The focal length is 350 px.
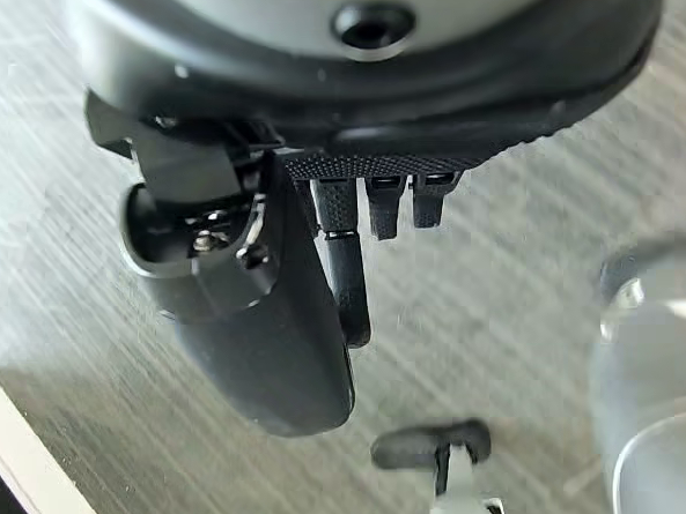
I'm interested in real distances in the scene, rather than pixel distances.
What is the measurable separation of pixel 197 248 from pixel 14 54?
1.304 metres

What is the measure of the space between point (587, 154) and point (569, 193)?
0.060m

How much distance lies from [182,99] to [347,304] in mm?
113

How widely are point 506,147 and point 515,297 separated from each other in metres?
0.538

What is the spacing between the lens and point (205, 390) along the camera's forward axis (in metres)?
0.724

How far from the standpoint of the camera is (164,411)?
758 mm

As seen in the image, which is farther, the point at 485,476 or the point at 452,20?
the point at 485,476

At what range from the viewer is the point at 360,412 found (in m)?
0.627

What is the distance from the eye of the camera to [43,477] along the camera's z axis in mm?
847

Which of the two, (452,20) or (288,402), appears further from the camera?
(288,402)

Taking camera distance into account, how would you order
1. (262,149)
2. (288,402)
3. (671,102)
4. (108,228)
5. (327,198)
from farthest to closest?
(108,228), (671,102), (327,198), (288,402), (262,149)

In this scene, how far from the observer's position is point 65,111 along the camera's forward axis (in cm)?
83.7

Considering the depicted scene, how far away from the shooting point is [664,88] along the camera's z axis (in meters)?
0.488

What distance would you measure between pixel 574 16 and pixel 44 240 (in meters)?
1.131

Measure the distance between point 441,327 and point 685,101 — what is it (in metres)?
0.464

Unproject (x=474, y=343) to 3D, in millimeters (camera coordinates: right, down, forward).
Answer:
(213, 141, 566)

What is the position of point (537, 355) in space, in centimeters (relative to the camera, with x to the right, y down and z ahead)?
(29.9, 15.2, 54.0)

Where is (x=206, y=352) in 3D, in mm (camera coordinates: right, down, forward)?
(-29, 21, 74)

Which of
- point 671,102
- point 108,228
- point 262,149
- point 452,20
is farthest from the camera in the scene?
point 108,228

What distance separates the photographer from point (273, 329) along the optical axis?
0.243 ft

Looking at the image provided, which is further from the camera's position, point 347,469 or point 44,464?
point 44,464

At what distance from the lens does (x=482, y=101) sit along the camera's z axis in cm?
5.5

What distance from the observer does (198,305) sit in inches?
2.58
